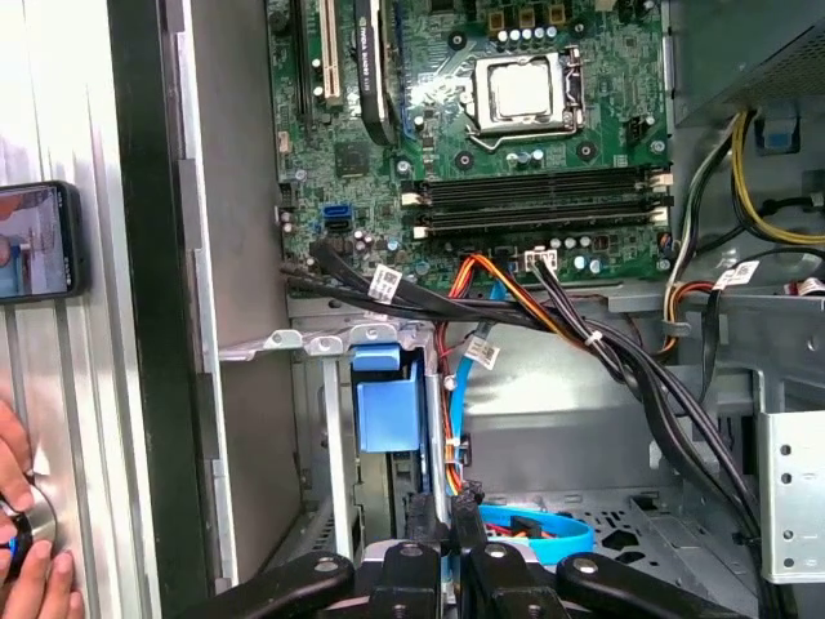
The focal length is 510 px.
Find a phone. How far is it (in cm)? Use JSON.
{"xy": [39, 237], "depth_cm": 35.0}
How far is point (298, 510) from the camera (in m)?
0.327
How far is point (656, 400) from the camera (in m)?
0.236
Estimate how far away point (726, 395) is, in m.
0.323
